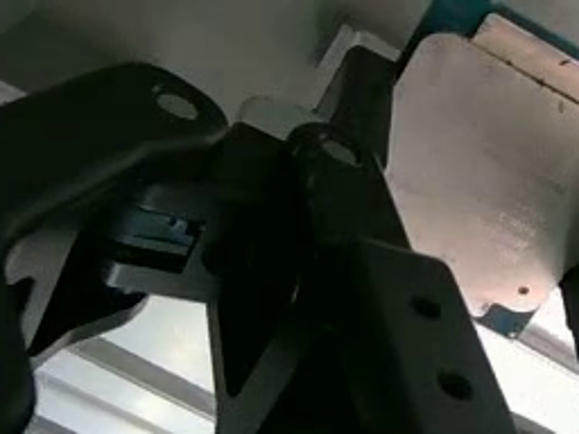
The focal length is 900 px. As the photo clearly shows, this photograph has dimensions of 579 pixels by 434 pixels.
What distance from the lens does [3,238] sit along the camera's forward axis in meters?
0.08

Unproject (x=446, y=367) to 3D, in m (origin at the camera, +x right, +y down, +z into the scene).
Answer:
(0.014, 0.014, 0.081)

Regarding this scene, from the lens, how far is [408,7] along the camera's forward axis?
216 millimetres

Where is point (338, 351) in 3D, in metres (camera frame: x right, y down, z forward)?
(0.005, 0.013, 0.087)

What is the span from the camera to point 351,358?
8.4 cm

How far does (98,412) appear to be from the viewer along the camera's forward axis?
0.30 m

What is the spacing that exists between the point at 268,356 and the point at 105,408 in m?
0.21

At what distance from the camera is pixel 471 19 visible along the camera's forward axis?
135 mm

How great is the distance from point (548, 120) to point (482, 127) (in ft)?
0.03

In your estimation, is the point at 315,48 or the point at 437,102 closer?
the point at 437,102

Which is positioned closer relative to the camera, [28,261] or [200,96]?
[28,261]

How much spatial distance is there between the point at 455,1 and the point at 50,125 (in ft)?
0.21

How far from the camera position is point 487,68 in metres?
0.14

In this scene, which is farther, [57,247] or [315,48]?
[315,48]

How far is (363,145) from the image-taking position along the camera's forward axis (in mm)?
119

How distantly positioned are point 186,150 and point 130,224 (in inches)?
0.43

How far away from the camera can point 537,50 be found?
135 mm

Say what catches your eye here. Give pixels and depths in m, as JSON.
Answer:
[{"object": "cpu", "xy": [510, 179], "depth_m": 0.144}]
